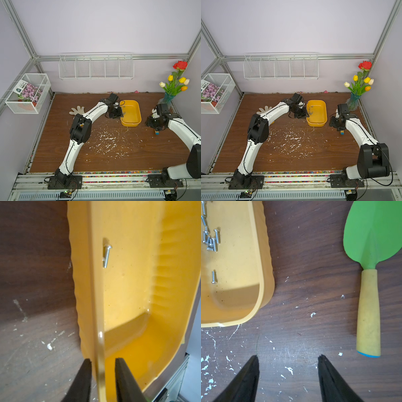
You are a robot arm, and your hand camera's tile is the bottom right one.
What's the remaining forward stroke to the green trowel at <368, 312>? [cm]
The fingertips would draw level with the green trowel at <368, 312> after a forward move of 6 cm.

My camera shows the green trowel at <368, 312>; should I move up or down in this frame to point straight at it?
In the camera picture, the jaws need to travel toward the green trowel at <368, 312> by going up.

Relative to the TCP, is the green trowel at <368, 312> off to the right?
yes

